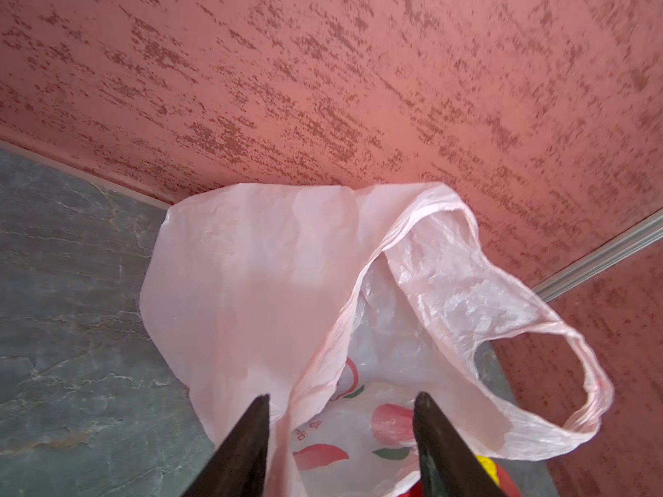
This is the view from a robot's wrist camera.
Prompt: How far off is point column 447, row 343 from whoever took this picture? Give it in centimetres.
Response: about 29.4 cm

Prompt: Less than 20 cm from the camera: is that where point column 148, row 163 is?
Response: no

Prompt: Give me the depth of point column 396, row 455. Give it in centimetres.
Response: about 26.0 cm

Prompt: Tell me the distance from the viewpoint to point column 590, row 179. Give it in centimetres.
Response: about 45.6 cm

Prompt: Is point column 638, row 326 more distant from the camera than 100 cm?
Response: no

